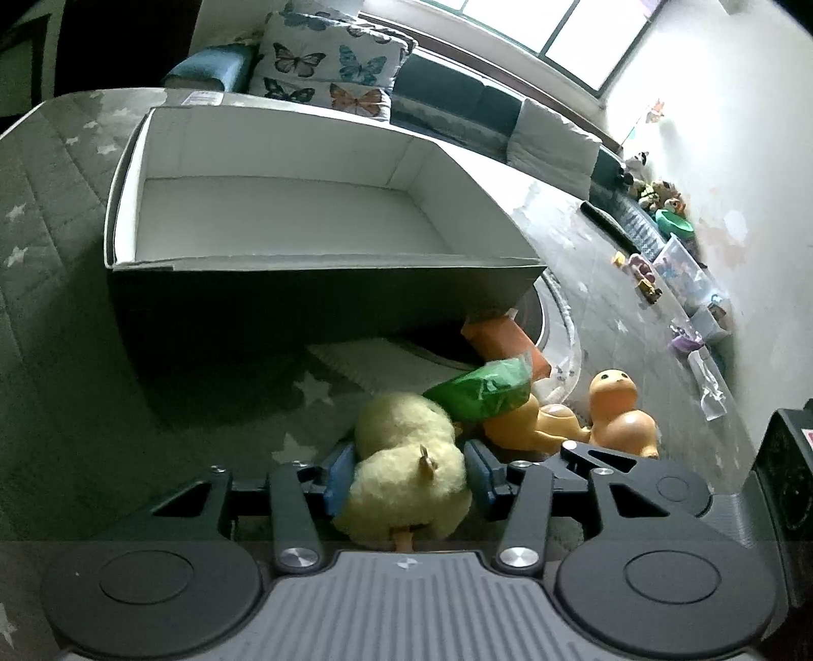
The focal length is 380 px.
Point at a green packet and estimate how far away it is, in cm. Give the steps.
Location: (495, 389)
Edges: (474, 370), (491, 416)
Size in pixels = sqrt((491 - 474)^2 + (416 - 370)^2) = 49 px
Actual size ≈ 2.4 cm
Depth = focal length * actual size / size in pixels = 380 * 2.4 / 49 = 18.6 cm
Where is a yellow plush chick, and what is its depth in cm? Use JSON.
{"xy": [407, 487], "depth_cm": 13.9}
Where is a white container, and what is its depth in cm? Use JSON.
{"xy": [692, 288], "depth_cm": 159.3}
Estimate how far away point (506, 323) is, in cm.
28.5
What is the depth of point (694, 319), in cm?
158.5
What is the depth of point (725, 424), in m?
0.433
